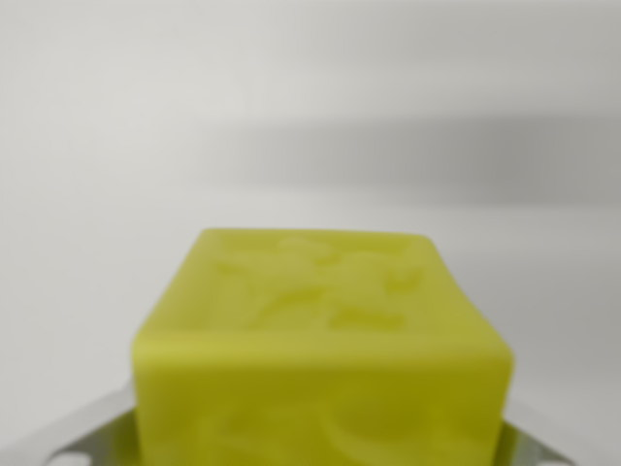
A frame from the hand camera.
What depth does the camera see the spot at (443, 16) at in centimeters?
roughly 31.5 cm
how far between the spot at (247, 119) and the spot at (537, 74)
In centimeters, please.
roughly 19.3 cm
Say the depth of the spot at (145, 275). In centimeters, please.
roughly 36.6 cm
